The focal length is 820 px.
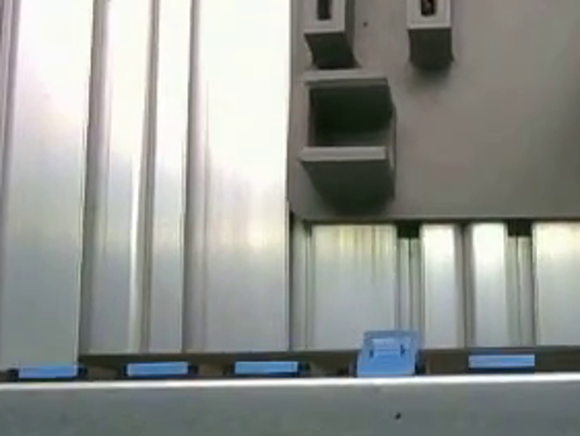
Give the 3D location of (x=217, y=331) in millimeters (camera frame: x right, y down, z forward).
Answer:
(-26, 42, 301)

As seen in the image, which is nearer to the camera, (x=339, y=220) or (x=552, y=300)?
(x=552, y=300)

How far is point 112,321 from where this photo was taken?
1.016 ft

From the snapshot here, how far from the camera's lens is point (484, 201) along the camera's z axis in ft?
0.951

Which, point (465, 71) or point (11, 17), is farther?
point (11, 17)

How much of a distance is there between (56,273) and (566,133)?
7.78 inches

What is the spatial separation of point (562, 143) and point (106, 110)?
0.175 meters

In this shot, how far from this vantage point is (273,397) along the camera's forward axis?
0.120 m

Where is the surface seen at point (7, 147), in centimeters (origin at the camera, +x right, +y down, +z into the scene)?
(-11.1, -2.7, 33.5)

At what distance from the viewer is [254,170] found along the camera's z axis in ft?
1.029

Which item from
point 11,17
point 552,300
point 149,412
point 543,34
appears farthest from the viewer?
point 11,17

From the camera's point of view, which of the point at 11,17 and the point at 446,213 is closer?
the point at 446,213

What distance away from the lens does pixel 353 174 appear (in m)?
0.276

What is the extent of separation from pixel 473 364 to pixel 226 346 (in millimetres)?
173

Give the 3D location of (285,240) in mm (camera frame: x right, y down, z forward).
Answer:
(-1, 9, 304)

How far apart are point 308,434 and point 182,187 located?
8.21 inches

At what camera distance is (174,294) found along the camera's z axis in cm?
30.8

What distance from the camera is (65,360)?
0.309 metres

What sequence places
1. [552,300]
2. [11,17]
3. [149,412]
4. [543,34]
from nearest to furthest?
1. [149,412]
2. [552,300]
3. [543,34]
4. [11,17]

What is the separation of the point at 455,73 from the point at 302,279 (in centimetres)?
9.5

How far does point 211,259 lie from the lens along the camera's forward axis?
30.8 centimetres

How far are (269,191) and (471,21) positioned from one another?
0.099 m

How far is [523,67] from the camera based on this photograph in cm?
29.8
